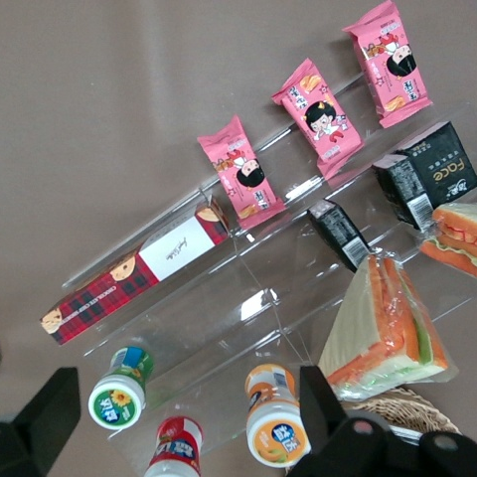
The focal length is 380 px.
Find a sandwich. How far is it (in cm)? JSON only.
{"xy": [384, 345], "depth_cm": 28.6}
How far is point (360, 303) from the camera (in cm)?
33.6
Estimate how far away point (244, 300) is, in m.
0.54
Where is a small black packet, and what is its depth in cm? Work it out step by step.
Location: (330, 221)
Opposite edges: (317, 203), (361, 262)
Size in pixels = √((361 − 317)² + (262 − 203)²) = 74 px
Real size ≈ 7.4 cm
Depth = focal length × real size ÷ size in pixels = 380 × 7.4 ÷ 74 = 38.0 cm
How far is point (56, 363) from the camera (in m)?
0.57
